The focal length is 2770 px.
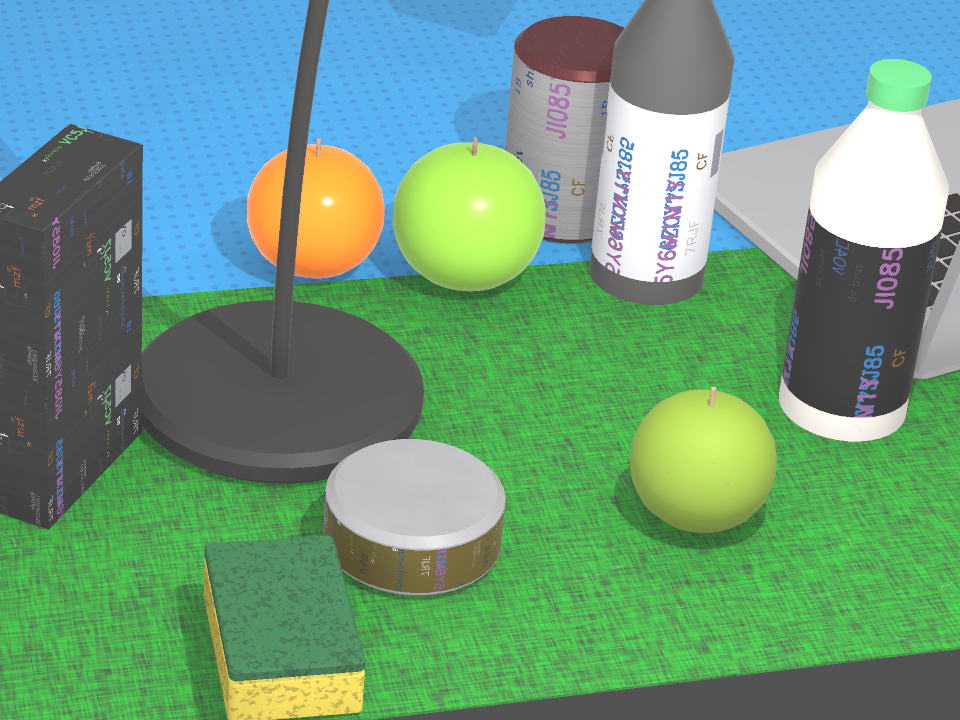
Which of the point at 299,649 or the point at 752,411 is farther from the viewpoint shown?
the point at 752,411

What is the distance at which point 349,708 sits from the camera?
3.998 feet

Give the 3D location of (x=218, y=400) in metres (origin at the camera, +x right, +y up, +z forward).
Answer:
(-0.130, -0.020, 1.384)

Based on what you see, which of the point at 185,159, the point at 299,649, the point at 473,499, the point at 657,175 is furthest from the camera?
the point at 185,159

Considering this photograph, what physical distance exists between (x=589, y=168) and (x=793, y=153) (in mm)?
167

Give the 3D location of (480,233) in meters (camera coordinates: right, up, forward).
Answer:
(0.000, 0.067, 1.470)

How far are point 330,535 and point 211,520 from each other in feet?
0.22

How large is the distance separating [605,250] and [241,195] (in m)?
0.22

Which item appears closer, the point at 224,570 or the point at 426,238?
the point at 224,570

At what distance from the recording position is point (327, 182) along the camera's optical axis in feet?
4.85

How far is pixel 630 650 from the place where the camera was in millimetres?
1273

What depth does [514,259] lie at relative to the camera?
1.49 meters

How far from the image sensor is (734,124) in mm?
1701

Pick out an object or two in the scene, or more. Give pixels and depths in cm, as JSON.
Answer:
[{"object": "bottle", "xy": [866, 265], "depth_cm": 136.7}, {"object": "box", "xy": [69, 319], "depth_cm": 127.2}]

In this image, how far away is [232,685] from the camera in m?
1.20

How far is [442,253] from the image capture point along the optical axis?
1477 mm

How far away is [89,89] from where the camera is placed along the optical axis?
167.9cm

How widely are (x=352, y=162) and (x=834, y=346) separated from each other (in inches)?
11.18
